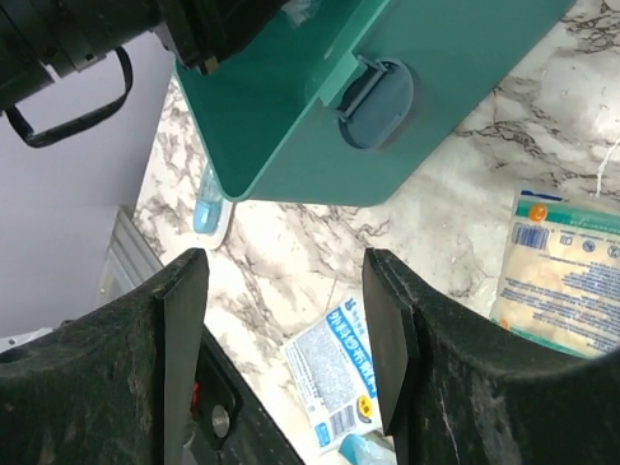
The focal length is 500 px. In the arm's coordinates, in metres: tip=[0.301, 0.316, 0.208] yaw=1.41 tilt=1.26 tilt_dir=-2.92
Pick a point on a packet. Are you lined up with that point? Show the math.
Packet: at (592, 269)
Where the gripper would land if lowered straight down: (537, 272)
Error right in the picture ≈ 0.027 m
Error up in the picture ≈ 0.000 m
Picture right, in the arm's axes = (cos(yaw), sin(yaw)) = (cos(1.41), sin(1.41)) = (0.160, 0.987)
Picture up, in the arm's axes = (-sin(yaw), cos(yaw)) = (-0.987, 0.160)
Move = error right * picture right + error up * picture up = 0.027 * (0.160, 0.987) + 0.000 * (-0.987, 0.160) = (0.004, 0.027) m
New position = tip + move = (0.301, 0.316) + (0.004, 0.027) = (0.305, 0.343) m
Length of the move = sqrt(0.004^2 + 0.027^2) = 0.027 m
Lined up (within 0.02 m)? 0.027 >= 0.02, so no
